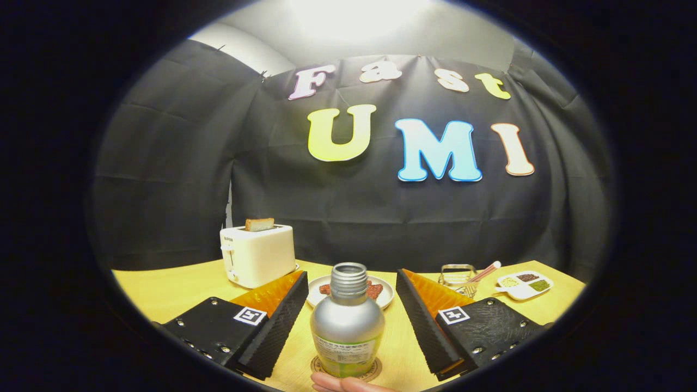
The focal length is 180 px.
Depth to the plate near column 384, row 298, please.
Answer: 29.7 cm
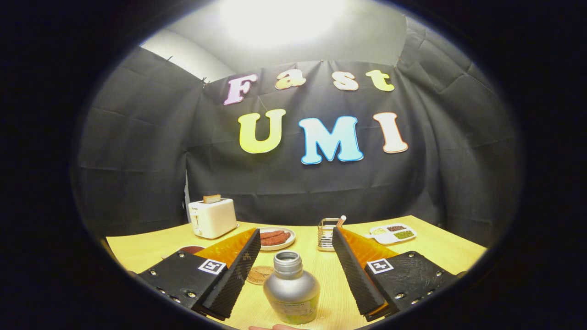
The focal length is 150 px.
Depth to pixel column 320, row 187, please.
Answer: 76.6 cm
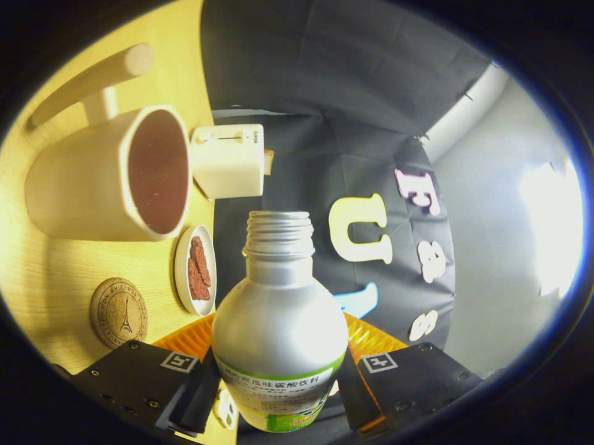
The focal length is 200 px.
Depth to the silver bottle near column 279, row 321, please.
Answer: 6.8 cm
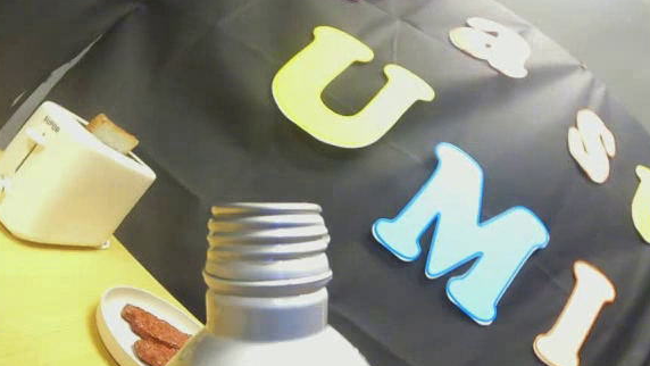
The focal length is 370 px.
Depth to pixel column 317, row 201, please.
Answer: 71.4 cm
